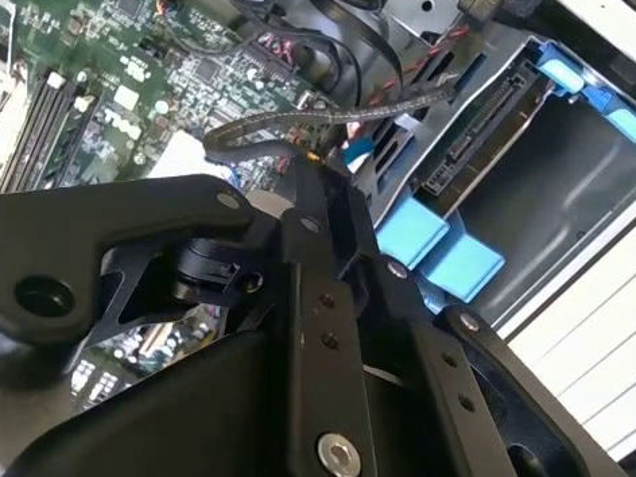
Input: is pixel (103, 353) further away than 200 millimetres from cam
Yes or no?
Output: yes
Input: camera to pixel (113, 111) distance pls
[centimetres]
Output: approximately 34.4 centimetres
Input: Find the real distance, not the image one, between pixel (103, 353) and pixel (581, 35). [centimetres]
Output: approximately 40.3 centimetres
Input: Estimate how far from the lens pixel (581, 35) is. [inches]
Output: approximately 7.3 inches
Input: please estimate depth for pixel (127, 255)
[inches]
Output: approximately 3.7 inches
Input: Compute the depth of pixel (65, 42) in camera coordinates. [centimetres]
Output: approximately 32.6 centimetres
